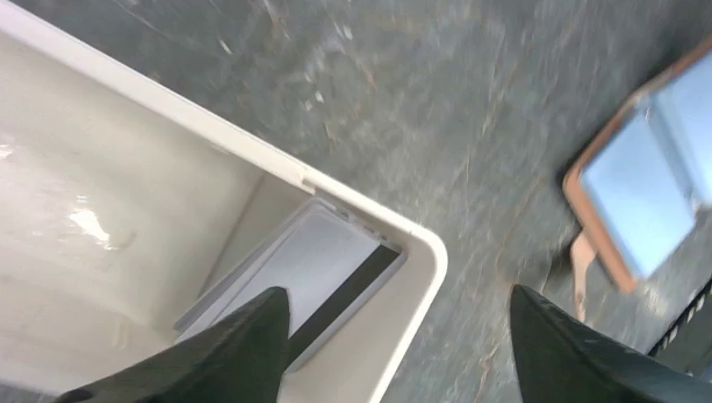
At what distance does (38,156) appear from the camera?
0.643 feet

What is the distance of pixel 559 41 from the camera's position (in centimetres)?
27.0

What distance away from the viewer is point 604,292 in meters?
0.313

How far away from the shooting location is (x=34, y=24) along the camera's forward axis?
0.455 ft

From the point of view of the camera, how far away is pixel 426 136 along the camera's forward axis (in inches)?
9.89

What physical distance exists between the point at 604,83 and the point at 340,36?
16.1 cm

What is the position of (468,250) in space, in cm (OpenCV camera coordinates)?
(6.2, 2.7, 27.0)

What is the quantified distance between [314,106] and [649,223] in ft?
0.722

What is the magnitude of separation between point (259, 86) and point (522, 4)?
14.2 centimetres

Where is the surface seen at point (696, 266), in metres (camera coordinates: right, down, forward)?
(0.249, 0.047, 0.342)

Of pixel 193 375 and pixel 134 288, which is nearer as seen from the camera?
pixel 193 375

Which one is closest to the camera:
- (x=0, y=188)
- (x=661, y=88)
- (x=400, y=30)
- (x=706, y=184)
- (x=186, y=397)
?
(x=186, y=397)

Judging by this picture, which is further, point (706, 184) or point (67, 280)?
point (706, 184)

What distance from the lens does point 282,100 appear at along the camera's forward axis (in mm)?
225

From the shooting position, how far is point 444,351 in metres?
0.276

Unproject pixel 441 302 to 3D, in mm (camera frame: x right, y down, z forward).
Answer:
(47, 55, 270)

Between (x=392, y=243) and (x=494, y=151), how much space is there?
0.097m

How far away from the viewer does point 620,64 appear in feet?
0.941

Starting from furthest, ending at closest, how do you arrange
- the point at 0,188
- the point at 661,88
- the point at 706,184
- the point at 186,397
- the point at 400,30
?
1. the point at 706,184
2. the point at 661,88
3. the point at 400,30
4. the point at 0,188
5. the point at 186,397

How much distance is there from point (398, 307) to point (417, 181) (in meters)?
0.074

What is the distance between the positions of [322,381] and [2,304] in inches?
5.00

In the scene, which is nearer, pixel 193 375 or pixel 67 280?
pixel 193 375

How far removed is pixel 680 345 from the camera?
0.351m
